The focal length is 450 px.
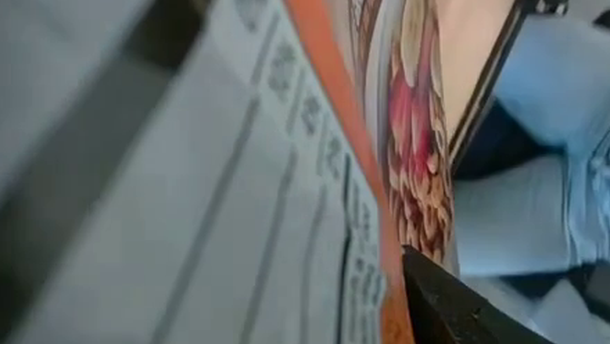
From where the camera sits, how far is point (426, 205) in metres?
0.13

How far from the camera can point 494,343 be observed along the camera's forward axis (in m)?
0.06

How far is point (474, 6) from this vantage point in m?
0.38

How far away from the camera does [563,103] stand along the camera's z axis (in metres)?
0.74

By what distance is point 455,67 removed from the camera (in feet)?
1.29

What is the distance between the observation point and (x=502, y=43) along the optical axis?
0.40 meters

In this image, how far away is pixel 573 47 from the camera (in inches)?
29.27

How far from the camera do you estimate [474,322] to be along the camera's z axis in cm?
6.4

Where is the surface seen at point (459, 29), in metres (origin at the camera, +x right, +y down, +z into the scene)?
(0.135, -0.124, 0.383)

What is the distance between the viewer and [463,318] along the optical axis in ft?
0.21
